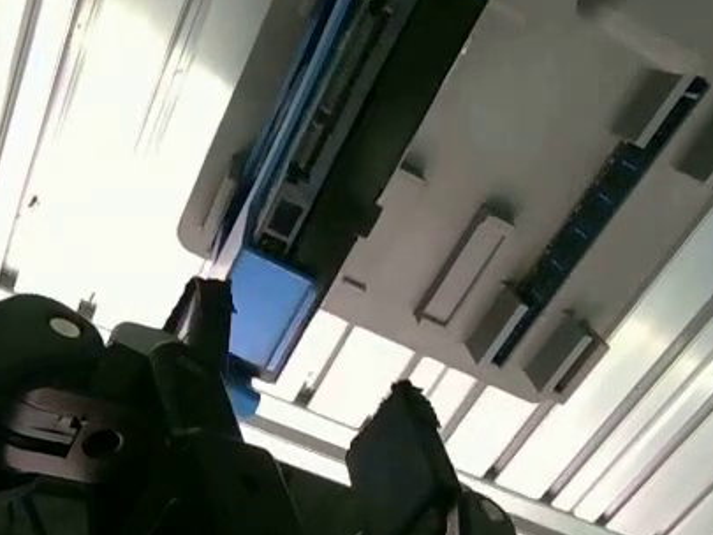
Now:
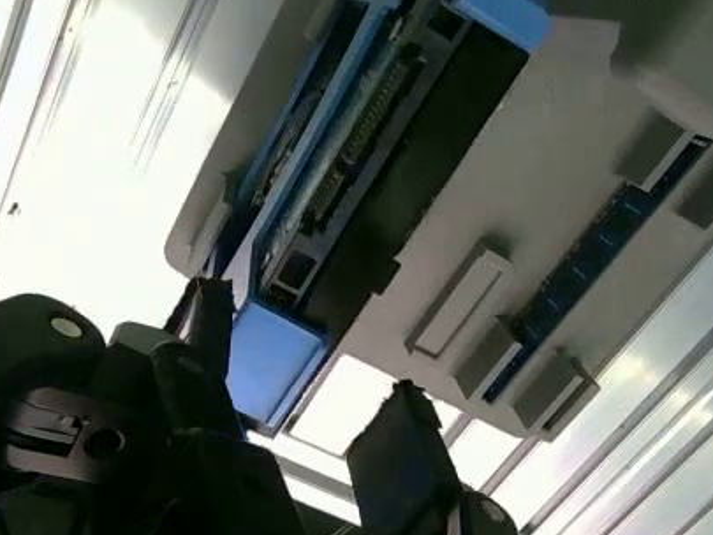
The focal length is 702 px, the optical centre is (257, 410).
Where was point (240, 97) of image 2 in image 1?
[242, 81]
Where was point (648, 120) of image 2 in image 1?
[643, 77]
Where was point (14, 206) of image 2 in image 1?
[34, 199]
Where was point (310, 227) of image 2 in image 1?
[295, 176]
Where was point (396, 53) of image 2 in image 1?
[366, 8]
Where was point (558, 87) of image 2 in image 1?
[549, 51]
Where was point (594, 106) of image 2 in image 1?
[585, 68]
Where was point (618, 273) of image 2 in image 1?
[621, 233]
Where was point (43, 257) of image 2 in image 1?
[62, 246]
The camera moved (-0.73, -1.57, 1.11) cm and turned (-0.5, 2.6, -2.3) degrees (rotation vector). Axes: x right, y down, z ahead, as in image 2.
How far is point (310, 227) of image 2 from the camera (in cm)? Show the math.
Match in image 1: (295, 176)
Lens distortion: small
With the camera's turn undone = (295, 176) rotated by (0.5, -2.6, 2.3) degrees = (273, 171)
Shift in y = 171 - 227 = -56 px
Pixels from centre = 171 - 410 = -239 px
Depth = (focal length · move down - pixels from centre · move ahead) / shift = (702 · (-1.57) - (-239) · 1.11) / (-56) = (-1102.14 - (-265.29)) / (-56) = -836.85 / (-56) = 14.9 cm
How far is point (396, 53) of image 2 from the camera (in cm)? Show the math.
Match in image 1: (366, 8)
Lens distortion: small
With the camera's turn undone = (366, 8) rotated by (0.5, -2.6, 2.3) degrees = (350, 7)
Shift in x = 350 - 396 = -46 px
Pixels from centre = 350 - 257 = 93 px
Depth = (focal length · move right - pixels from centre · move ahead) / shift = (702 · (-0.73) - 93 · 1.11) / (-46) = (-512.46 - 103.23) / (-46) = -615.69 / (-46) = 13.4 cm
